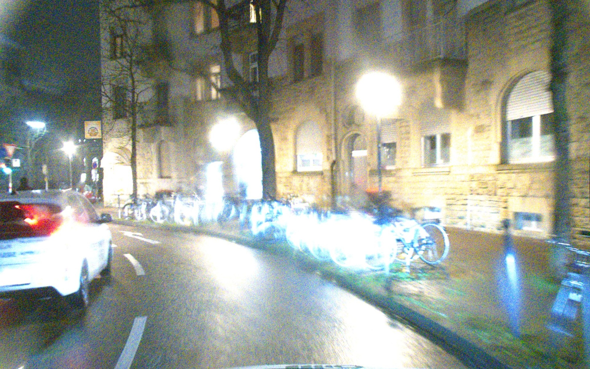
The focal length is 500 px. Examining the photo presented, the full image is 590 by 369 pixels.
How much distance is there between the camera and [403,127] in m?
15.8

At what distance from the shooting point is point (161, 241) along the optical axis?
13.7m

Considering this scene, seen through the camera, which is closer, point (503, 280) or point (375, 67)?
point (503, 280)

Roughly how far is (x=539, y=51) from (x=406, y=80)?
13.2ft

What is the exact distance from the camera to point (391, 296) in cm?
652

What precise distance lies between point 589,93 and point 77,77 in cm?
2078

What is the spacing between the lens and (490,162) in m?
12.6

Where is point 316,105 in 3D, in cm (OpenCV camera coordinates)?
(67, -288, 1976)

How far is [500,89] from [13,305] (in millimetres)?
11082

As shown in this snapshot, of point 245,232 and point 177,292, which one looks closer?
point 177,292

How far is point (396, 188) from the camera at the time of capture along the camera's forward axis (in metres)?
16.1

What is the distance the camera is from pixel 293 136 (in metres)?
21.1

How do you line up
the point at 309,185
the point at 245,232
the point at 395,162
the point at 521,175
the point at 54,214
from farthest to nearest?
the point at 309,185 > the point at 395,162 > the point at 245,232 > the point at 521,175 > the point at 54,214

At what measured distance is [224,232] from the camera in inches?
596

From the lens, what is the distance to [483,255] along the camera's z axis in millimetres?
9214

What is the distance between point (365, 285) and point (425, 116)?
30.3ft

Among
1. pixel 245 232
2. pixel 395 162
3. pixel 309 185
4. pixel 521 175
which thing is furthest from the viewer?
pixel 309 185

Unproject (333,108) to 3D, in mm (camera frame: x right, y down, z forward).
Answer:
(1278, -2622, 18738)

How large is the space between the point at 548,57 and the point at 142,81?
926 inches

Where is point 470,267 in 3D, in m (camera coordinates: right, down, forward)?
(2.84, 1.36, 8.24)

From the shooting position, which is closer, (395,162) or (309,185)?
(395,162)

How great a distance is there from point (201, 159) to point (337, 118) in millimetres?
10395

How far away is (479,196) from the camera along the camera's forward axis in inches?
507
